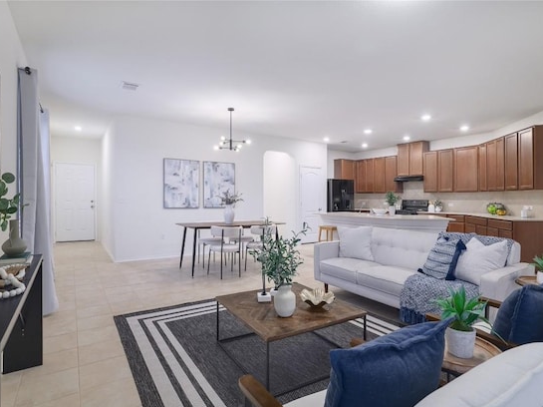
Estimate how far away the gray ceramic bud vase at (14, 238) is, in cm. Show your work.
Endpoints: (10, 220), (21, 256)
Actual size ~ 25.8 cm
Size in pixels = sqrt((21 - 10)**2 + (256 - 220)**2) = 38 px
Focal length ~ 310 px
Depth = focal length * actual size / size in pixels = 310 * 25.8 / 38 = 210.5 cm
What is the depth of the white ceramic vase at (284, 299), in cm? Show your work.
Endpoints: (284, 284), (284, 317)
Actual size ~ 21.9 cm
Size in pixels = 317 - 284 = 33 px
Depth = focal length * actual size / size in pixels = 310 * 21.9 / 33 = 205.7 cm
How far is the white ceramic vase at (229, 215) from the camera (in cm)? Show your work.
Endpoints: (229, 204), (229, 224)
Actual size ~ 32.6 cm
Size in pixels = 224 - 204 = 20 px
Depth = focal length * actual size / size in pixels = 310 * 32.6 / 20 = 505.3 cm
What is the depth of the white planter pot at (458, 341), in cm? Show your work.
Endpoints: (460, 330), (460, 358)
Actual size ~ 12.1 cm
Size in pixels = 358 - 330 = 28 px
Depth = focal length * actual size / size in pixels = 310 * 12.1 / 28 = 134.0 cm
